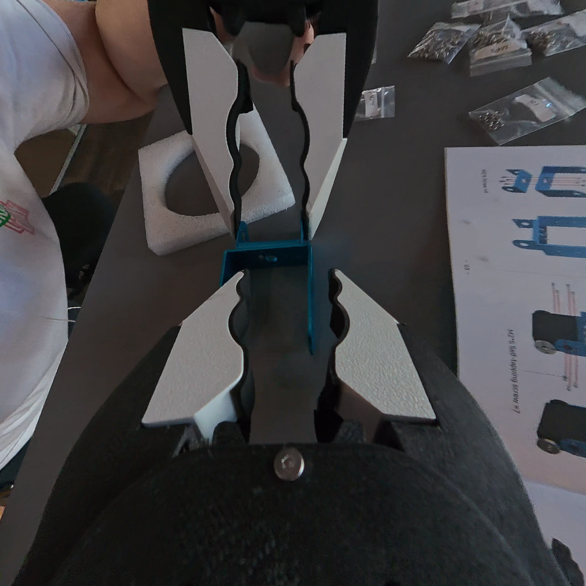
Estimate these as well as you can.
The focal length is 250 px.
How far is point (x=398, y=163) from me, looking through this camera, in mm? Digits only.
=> 188
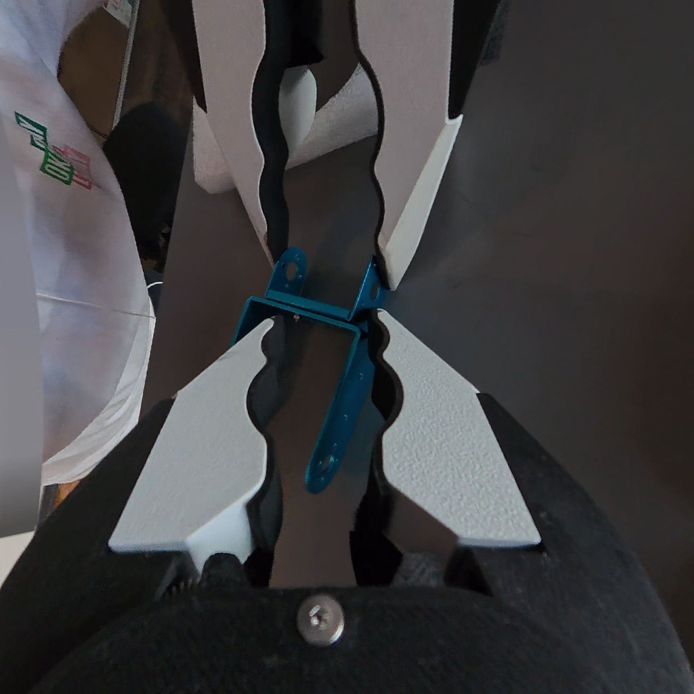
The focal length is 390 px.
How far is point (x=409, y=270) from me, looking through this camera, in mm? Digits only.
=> 161
